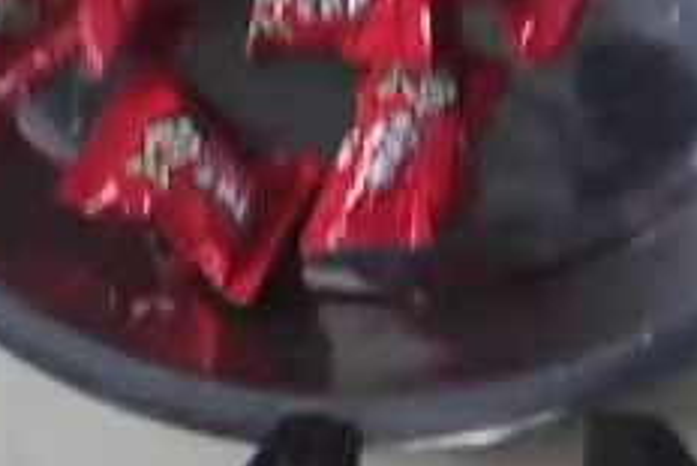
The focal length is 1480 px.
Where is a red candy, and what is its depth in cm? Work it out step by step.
Location: (157, 166)
Edges: (95, 130), (286, 238)
Apparent size = √((286 − 95)² + (238 − 130)²) = 219 px
Real size ≈ 4.0 cm
Depth = focal length × real size / apparent size = 1480 × 4.0 / 219 = 27.0 cm
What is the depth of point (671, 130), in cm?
26.9
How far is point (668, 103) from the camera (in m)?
0.269
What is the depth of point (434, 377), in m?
0.248
